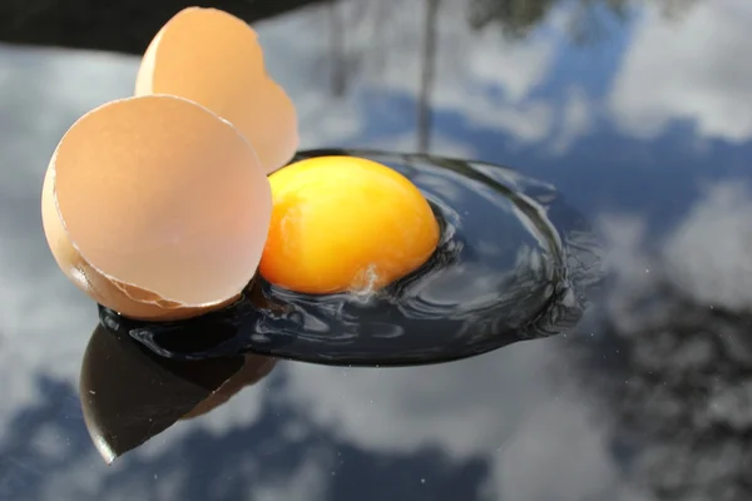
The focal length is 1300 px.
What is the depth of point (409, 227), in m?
0.261
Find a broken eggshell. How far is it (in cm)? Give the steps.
Pixel: (157, 208)
Opposite edges: (62, 140), (252, 276)
Size in pixels = √((252 - 62)² + (276 - 140)²) = 234 px
True size ≈ 4.3 cm
Depth = focal length · true size / size in pixels = 1300 · 4.3 / 234 = 23.9 cm
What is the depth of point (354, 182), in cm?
26.0
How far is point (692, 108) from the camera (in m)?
0.331
